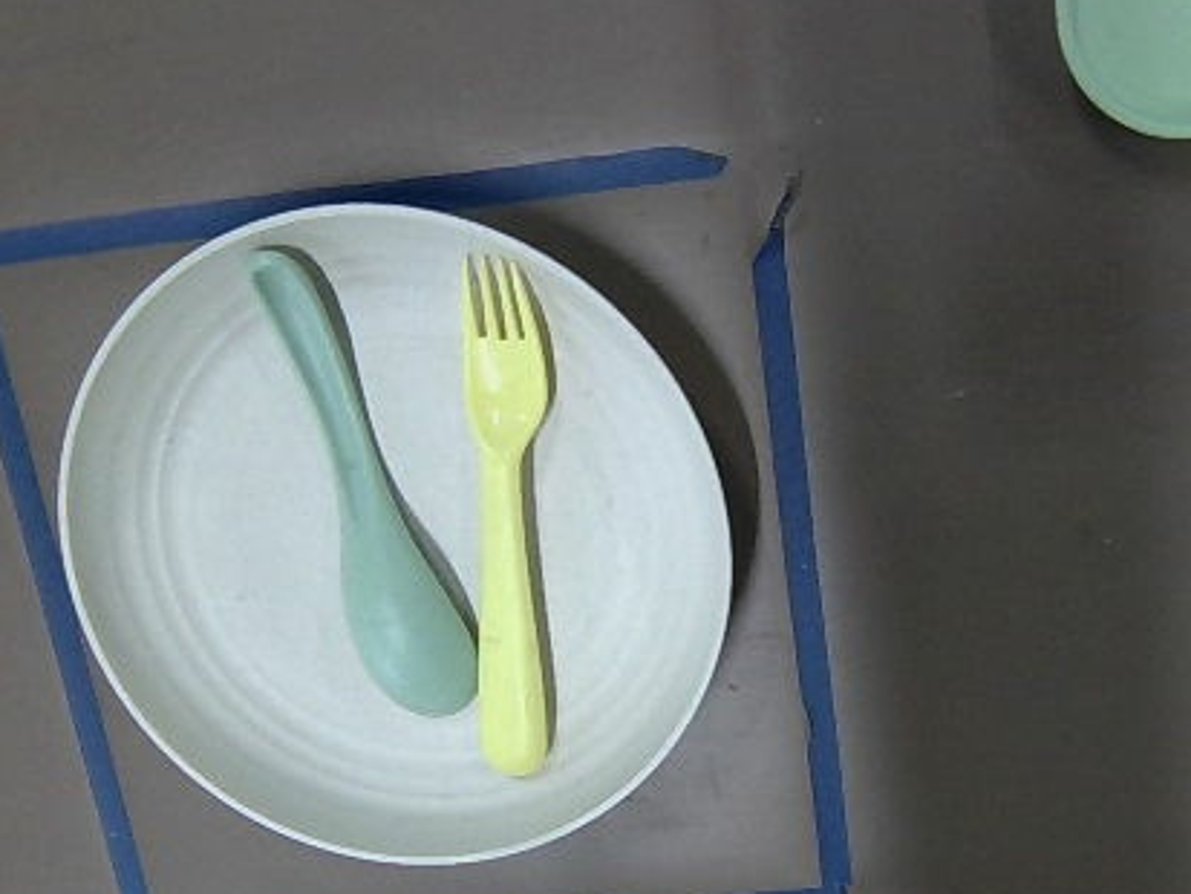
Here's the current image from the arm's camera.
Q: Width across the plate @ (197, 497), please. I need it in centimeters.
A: 20.0
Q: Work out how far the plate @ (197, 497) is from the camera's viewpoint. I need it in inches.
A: 16.3
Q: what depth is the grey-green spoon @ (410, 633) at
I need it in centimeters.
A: 41.3
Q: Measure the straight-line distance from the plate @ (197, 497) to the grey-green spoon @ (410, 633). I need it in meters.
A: 0.078
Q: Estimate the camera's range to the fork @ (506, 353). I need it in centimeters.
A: 38.8
